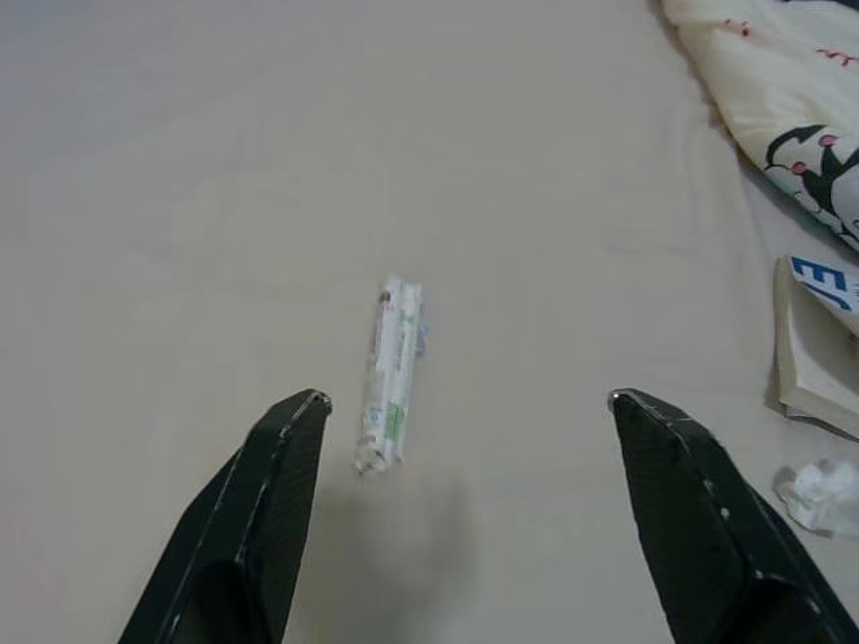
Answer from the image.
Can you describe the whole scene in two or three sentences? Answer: Two dark gripper fingers reach in from the bottom of the view over a pale, sheet-like surface, with a slim white wrapped item lying ahead of them. Along the right side are a cream fabric item with a cartoon print, a book or thick pad with blue lettering, and a crumpled white scrap.
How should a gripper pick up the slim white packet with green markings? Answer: Close the fingers gently across its narrow width near the middle, so the wrapper isn't crushed.
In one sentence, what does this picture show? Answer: It shows a robot gripper's open dark fingers above a pale surface with a slender white packet on it and a few other items off to the right.
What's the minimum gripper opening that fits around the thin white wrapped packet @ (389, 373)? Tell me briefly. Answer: The thin white wrapped packet @ (389, 373) is approximately 32 mm in width.
